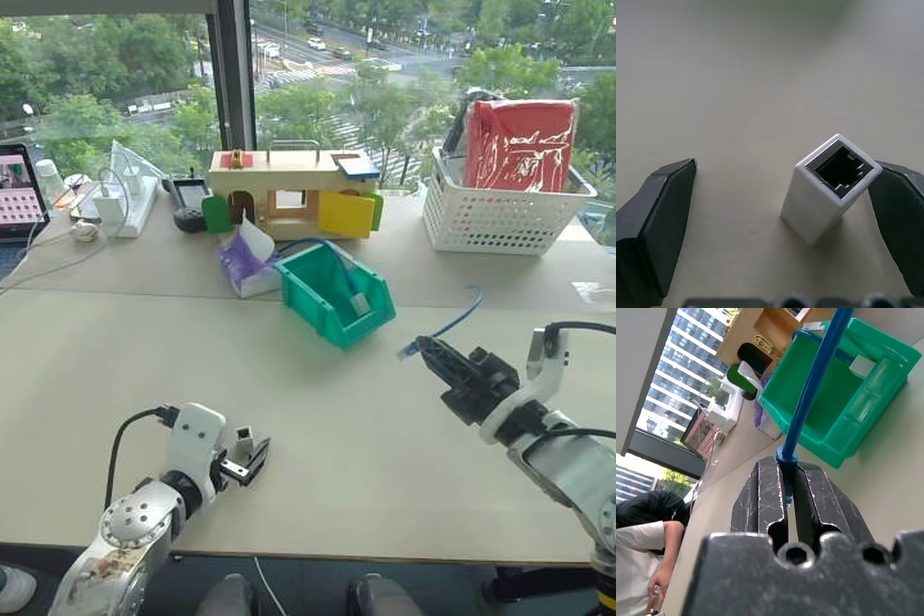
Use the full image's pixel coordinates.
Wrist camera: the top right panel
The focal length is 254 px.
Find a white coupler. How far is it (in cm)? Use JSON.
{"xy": [826, 186], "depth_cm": 7.4}
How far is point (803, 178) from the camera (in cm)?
7.8
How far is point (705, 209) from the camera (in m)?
0.098
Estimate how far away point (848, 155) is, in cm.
8.2
